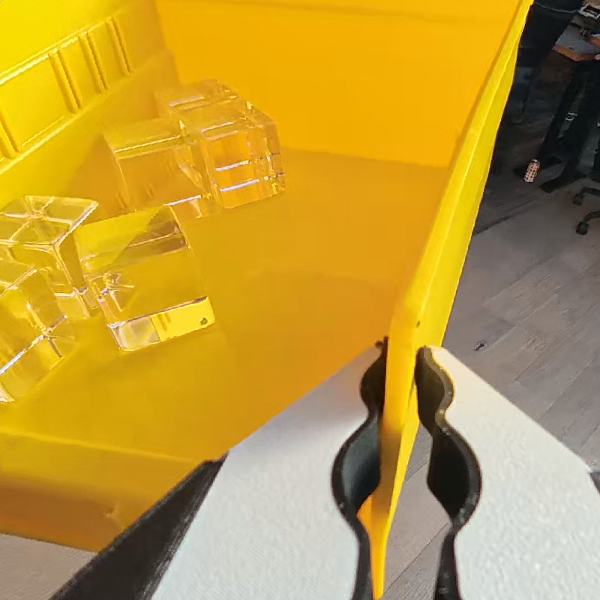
point column 5, row 526 depth estimate (inches): 6.7
point-to-point distance point column 111, row 491–point column 13, row 400 (inches): 4.3
line length point column 247, row 155 to point column 5, row 526 (inches): 8.2
point column 247, row 155 depth (from camera) (inches): 12.8
camera depth of point column 22, row 14 (inches): 11.4
